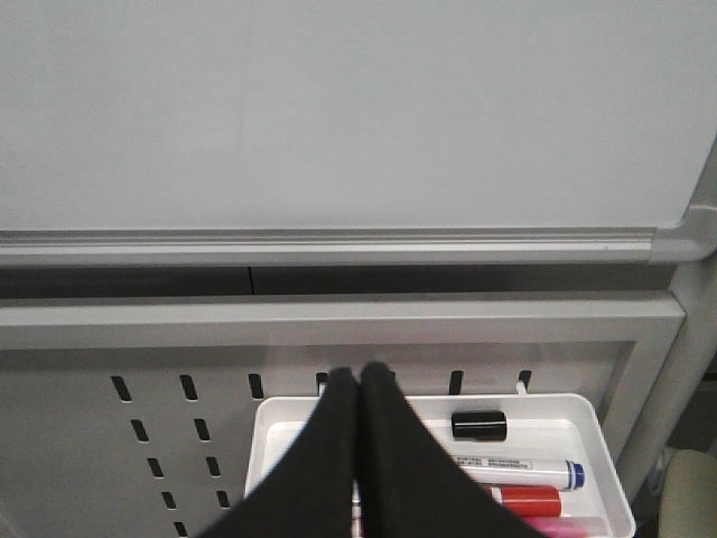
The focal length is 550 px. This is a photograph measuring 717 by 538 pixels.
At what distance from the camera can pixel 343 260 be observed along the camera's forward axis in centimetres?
32.5

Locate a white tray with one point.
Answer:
(549, 400)

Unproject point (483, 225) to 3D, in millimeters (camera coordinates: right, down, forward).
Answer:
(72, -19, 328)

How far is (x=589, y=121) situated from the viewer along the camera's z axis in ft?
0.911

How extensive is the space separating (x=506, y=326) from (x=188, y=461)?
0.266 m

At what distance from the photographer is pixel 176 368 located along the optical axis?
36.1 centimetres

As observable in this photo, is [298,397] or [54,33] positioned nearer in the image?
[54,33]

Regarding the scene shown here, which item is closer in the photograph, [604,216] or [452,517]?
[452,517]

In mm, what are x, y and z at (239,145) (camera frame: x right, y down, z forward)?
(-64, -58, 282)

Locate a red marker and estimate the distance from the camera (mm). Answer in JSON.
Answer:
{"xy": [528, 500], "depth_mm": 344}

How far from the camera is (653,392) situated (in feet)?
1.243

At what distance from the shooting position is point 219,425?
40.3 cm

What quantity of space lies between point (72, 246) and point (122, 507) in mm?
257

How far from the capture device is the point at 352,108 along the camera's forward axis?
272 millimetres

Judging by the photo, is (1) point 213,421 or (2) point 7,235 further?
(1) point 213,421

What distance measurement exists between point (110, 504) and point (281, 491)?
1.541 ft

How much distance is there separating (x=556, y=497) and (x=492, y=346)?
0.328 ft

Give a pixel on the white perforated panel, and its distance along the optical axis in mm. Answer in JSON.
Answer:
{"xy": [90, 448], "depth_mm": 412}

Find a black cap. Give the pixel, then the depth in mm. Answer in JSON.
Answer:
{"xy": [478, 425], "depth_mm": 376}

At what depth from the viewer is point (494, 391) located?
0.388 metres

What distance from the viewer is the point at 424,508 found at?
0.217ft

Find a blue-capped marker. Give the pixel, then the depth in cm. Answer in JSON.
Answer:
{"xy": [528, 469], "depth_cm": 36.1}
